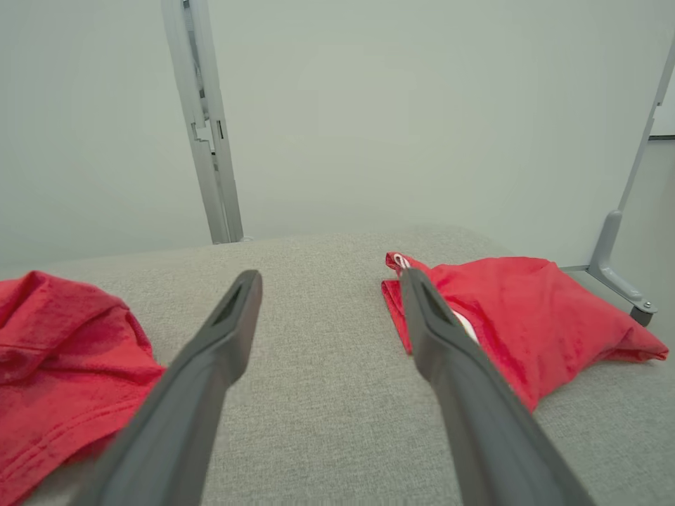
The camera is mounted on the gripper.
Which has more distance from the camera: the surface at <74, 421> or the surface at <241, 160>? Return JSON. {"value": "surface at <241, 160>"}
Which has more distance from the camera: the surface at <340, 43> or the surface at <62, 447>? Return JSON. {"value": "surface at <340, 43>"}
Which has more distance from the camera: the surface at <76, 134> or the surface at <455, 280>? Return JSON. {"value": "surface at <76, 134>"}
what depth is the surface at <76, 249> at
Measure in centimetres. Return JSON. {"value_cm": 74.9}
